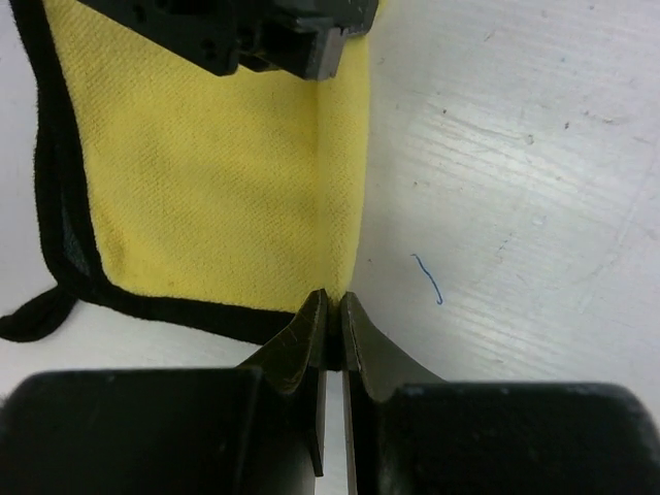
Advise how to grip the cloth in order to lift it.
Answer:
Pinch a folded edge firmly
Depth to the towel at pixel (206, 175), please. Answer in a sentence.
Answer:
Along the camera's viewing axis, the towel at pixel (206, 175) is 7 inches out.
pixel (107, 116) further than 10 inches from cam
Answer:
no
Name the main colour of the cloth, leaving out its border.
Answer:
Yellow
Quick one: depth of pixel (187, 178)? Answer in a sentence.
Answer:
As far as I can tell, pixel (187, 178) is 7 inches from the camera.
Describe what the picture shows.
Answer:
A dark two-fingered gripper is at the edge of a folded yellow cloth with black trim on a scuffed white surface, with part of another dark device at the top.
